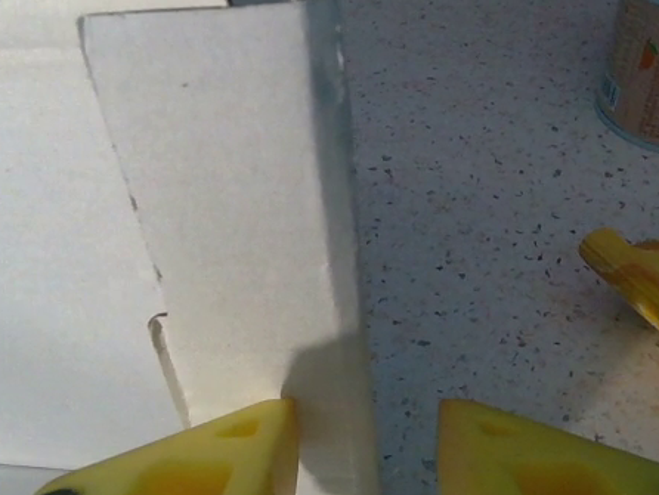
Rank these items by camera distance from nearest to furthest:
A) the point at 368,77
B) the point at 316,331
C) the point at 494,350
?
the point at 316,331 < the point at 494,350 < the point at 368,77

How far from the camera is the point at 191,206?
8.0cm

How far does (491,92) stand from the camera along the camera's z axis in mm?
280

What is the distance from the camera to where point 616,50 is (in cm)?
23.4

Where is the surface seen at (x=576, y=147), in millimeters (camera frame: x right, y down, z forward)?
(108, -44, 244)

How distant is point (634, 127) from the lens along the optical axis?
0.780 feet

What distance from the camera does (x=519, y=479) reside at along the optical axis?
7.0 cm

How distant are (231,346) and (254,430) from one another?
1.6 centimetres

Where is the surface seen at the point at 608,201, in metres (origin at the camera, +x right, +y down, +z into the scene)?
(0.109, -0.018, 0.220)

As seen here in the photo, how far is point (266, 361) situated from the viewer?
9.3 cm

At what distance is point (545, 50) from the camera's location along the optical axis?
302 millimetres

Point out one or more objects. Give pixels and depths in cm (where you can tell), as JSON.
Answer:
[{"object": "paper box", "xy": [16, 225]}, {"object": "desk", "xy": [475, 225], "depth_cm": 21.9}]

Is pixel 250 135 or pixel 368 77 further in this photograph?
pixel 368 77

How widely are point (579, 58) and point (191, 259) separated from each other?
0.278m

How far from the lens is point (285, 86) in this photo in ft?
0.220

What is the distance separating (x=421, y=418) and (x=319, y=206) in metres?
0.110

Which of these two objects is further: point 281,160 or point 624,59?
point 624,59
